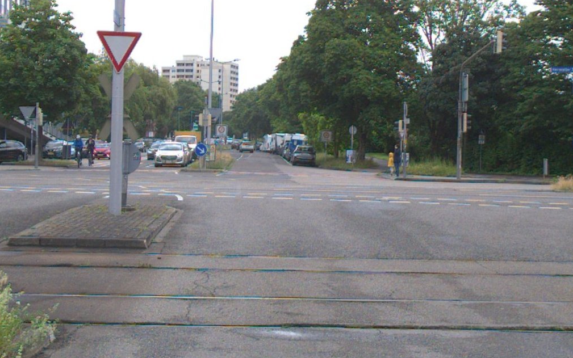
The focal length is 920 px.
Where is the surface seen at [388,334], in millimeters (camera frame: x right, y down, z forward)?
(840, 1223, 7702)

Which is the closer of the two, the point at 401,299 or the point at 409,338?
the point at 409,338

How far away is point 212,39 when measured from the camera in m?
52.1

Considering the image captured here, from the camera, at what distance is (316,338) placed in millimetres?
7454

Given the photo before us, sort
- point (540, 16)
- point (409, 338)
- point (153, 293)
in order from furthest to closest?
point (540, 16) > point (153, 293) > point (409, 338)

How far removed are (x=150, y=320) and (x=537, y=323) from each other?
346 centimetres

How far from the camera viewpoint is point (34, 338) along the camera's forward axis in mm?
6459

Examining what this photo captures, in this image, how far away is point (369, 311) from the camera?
881cm

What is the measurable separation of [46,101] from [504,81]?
2866 centimetres

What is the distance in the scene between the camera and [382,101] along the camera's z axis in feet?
214

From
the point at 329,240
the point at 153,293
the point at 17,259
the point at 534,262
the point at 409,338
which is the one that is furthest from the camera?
the point at 329,240

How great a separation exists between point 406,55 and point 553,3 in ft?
40.6

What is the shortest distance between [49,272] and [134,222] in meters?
5.03

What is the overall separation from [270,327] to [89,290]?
244 cm

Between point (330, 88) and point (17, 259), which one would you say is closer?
point (17, 259)

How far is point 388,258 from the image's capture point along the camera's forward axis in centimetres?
1310

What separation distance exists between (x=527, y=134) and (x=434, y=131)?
467 inches

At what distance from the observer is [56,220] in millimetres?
15586

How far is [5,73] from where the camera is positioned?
49383mm

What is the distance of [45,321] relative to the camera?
700cm

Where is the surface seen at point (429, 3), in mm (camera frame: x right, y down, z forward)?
(9945, -11609, 63656)

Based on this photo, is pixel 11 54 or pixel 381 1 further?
pixel 381 1

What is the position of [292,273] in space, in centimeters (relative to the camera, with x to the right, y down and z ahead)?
(6, 109, 1122)
